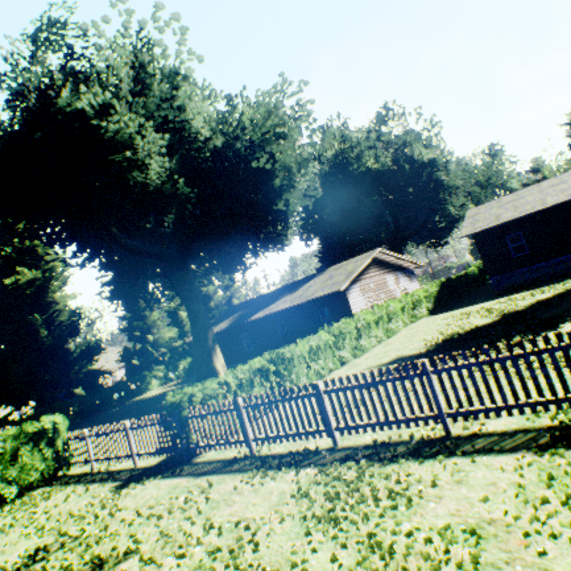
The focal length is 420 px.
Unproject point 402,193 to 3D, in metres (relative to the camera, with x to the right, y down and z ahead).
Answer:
(12.92, -10.30, 45.15)

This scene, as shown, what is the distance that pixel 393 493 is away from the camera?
260 inches

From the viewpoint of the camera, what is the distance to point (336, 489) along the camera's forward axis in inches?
287

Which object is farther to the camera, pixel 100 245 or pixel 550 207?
pixel 100 245

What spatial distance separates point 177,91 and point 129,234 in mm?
12386

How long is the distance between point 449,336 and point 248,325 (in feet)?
75.6

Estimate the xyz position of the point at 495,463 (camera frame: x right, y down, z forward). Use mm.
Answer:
(3093, 2577, 6435)

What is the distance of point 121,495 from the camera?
446 inches

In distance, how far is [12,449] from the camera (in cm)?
1493

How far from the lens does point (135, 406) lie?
3328 centimetres

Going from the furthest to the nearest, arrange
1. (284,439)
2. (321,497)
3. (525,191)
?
1. (525,191)
2. (284,439)
3. (321,497)

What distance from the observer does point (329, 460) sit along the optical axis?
347 inches

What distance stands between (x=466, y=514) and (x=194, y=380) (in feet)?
119

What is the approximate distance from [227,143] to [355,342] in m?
14.0

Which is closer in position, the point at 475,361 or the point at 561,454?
the point at 561,454

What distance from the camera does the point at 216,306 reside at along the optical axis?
55.9 m

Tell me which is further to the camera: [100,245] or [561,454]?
[100,245]

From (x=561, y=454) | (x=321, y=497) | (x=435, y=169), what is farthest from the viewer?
(x=435, y=169)

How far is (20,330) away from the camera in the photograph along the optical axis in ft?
142

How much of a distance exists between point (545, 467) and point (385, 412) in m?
3.31

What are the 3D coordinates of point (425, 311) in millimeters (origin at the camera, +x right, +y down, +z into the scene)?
(9507, 1649, 28700)

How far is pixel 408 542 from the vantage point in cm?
519

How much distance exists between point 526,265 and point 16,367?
4674cm
